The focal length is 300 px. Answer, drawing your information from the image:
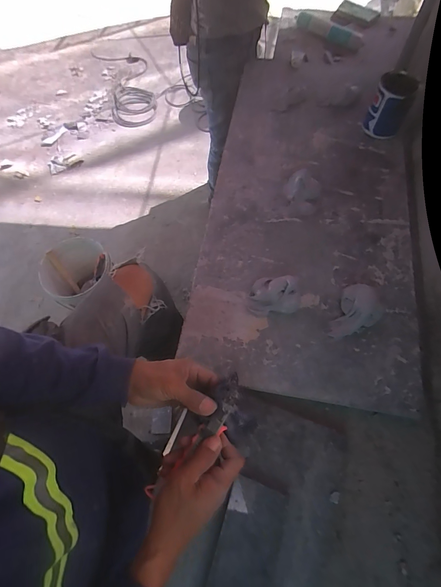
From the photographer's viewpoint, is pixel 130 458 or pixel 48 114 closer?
pixel 130 458

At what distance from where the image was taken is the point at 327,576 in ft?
1.547

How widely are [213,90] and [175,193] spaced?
2.728ft

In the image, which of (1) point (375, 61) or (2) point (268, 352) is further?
(1) point (375, 61)

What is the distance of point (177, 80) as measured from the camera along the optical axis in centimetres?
232.1

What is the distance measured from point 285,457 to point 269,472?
4.0cm

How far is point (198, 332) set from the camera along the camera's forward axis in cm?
62.4

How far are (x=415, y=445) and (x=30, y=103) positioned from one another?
9.428 ft

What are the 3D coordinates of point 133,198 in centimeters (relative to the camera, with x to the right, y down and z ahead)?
(-53.0, -57.0, 183.6)

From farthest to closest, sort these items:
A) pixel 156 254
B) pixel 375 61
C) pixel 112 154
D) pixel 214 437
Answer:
pixel 112 154
pixel 156 254
pixel 375 61
pixel 214 437

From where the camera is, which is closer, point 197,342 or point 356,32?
point 197,342

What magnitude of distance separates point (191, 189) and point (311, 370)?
5.003 ft

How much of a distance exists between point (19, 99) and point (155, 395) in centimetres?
270.8

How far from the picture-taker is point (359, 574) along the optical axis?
0.473 metres

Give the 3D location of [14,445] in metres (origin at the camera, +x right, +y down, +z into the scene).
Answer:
(-0.216, 0.160, 0.306)

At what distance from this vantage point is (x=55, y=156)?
198.7cm

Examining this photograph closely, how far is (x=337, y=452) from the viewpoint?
53.6 centimetres

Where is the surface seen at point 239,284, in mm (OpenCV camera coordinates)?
(42, -19, 671)

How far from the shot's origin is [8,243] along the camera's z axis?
173.6 centimetres

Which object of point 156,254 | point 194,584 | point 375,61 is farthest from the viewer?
point 156,254

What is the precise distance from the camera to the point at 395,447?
55.0 centimetres

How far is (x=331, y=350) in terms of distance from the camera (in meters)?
0.608

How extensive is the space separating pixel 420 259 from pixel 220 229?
1.570 feet
